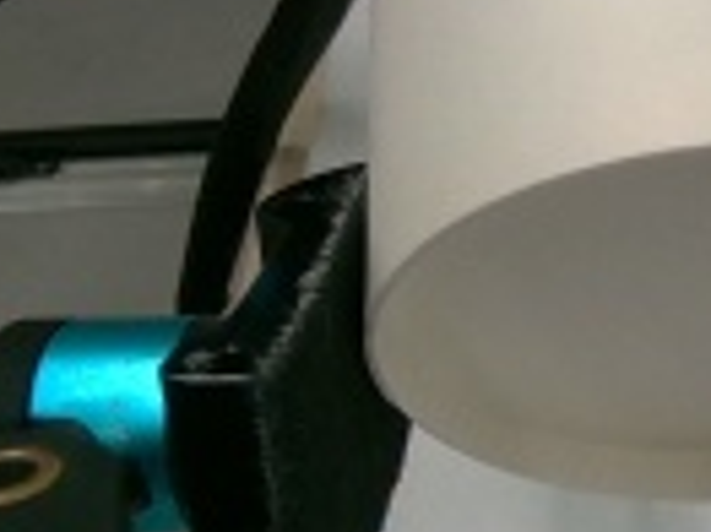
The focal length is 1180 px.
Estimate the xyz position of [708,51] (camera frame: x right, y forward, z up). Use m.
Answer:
(0.020, 0.066, 0.013)

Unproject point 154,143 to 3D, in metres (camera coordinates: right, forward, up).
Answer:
(-0.248, 1.643, 0.158)

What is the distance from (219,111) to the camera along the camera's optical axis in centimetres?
171.5

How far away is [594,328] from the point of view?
8.6cm

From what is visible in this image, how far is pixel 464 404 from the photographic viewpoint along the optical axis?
96 mm

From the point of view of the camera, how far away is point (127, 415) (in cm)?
8.7

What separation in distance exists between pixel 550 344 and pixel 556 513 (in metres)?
0.169

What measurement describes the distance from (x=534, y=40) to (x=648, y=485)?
0.050 meters

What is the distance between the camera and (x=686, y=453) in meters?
0.103

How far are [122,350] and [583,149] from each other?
3.8cm

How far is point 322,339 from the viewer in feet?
0.286

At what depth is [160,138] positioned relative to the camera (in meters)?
1.642

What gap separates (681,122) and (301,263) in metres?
0.034

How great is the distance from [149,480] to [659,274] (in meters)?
0.038

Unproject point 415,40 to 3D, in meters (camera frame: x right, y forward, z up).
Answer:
(0.004, 0.083, 0.016)

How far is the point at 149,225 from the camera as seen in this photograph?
1.562 m

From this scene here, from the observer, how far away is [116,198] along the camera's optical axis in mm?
1619

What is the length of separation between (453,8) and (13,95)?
1877 millimetres
